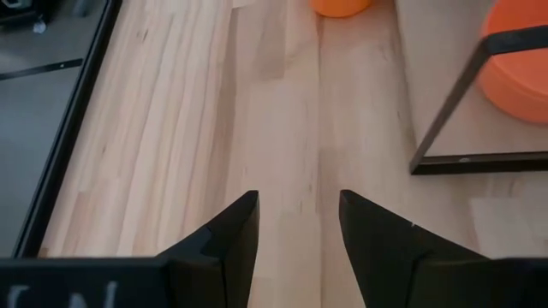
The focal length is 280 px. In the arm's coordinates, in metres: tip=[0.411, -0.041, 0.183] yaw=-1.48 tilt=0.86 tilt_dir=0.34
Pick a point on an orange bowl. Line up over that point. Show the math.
Orange bowl: at (515, 73)
Going straight down, the gripper lands at: (340, 260)
Gap right in the picture ~ 0.138 m
Gap up in the picture ~ 0.103 m
Picture right, in the arm's axes = (cos(yaw), sin(yaw)) = (cos(-1.48), sin(-1.48)) = (0.091, -0.996)
Picture up, in the arm's axes = (-sin(yaw), cos(yaw)) = (0.996, 0.091)
Move = gap right * picture right + gap up * picture up = 0.138 * (0.091, -0.996) + 0.103 * (0.996, 0.091) = (0.115, -0.128) m
Goal = tip + move = (0.411, -0.041) + (0.115, -0.128) = (0.526, -0.169) m
Distance to move = sqrt(0.115**2 + (-0.128)**2) = 0.172 m
Already lined up (within 0.02 m)? 0.172 >= 0.02, so no
